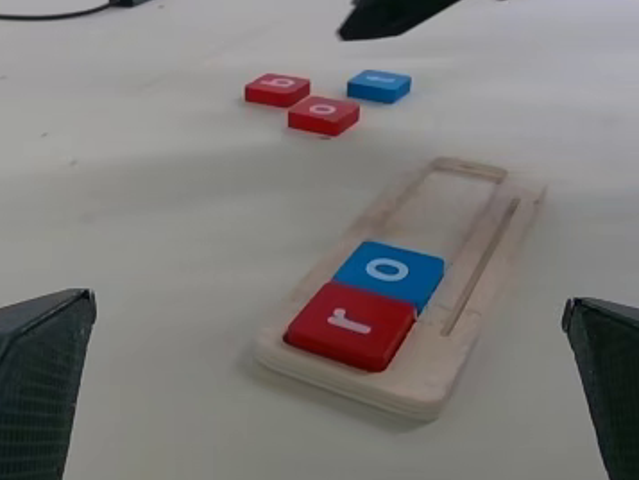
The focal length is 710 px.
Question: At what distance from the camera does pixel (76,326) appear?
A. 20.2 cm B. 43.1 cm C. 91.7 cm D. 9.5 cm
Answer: D

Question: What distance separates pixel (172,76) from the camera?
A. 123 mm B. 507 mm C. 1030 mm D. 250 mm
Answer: B

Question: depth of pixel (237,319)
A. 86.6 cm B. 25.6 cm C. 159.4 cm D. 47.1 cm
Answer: B

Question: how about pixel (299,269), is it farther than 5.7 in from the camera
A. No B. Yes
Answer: B

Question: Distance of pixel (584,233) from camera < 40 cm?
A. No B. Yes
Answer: B

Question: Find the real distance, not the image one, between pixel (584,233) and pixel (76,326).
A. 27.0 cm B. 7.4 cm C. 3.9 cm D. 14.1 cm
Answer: A

